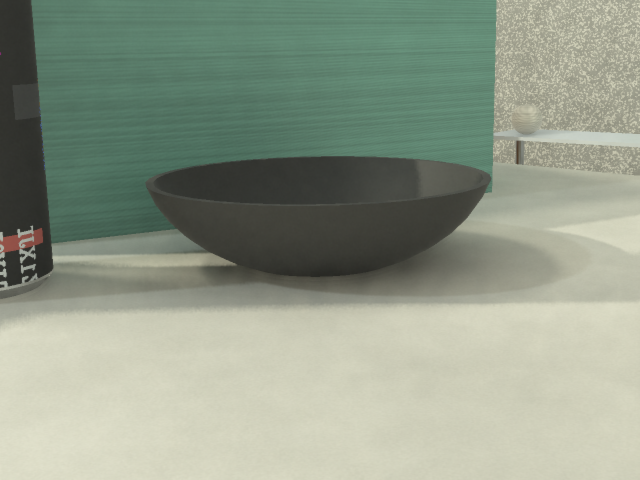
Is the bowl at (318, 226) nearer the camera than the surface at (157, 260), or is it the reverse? The nearer to the camera, of the bowl at (318, 226) and the surface at (157, 260), is the bowl at (318, 226).
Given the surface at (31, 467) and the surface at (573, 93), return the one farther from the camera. From the camera's viewpoint, the farther of the surface at (31, 467) and the surface at (573, 93) is the surface at (573, 93).
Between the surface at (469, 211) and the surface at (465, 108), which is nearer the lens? Comparing the surface at (465, 108) and the surface at (469, 211), the smaller distance from the camera belongs to the surface at (469, 211).
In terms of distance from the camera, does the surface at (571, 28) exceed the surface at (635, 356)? Yes.
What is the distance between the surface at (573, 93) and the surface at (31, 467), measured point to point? The surface at (573, 93) and the surface at (31, 467) are 2.785 m apart.
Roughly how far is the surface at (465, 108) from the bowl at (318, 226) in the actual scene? The direct distance between the surface at (465, 108) and the bowl at (318, 226) works out to 0.227 m.
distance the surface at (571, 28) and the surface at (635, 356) The estimated distance from the surface at (635, 356) to the surface at (571, 28) is 2.696 m.
